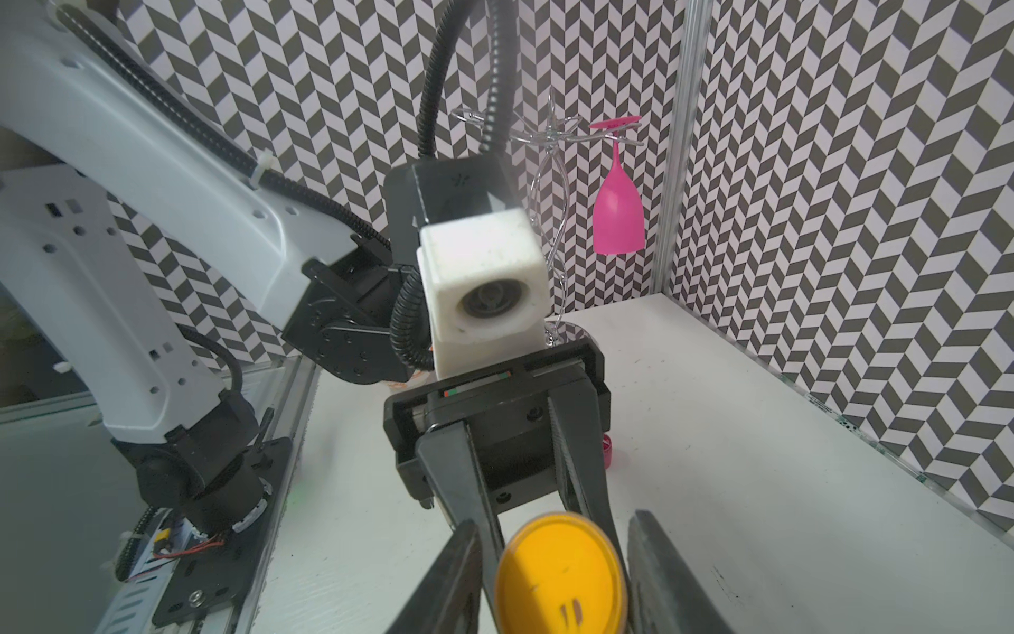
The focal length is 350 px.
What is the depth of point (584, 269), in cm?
76.2
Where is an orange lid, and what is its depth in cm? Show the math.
Pixel: (559, 570)
Opposite edges: (498, 572), (623, 572)
Size in the image = 623 - 498 = 125 px
Real size ≈ 2.7 cm
Distance = focal length * real size / size in the image = 350 * 2.7 / 125 = 7.6 cm
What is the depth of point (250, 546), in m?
0.36
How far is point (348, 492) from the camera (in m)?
0.42
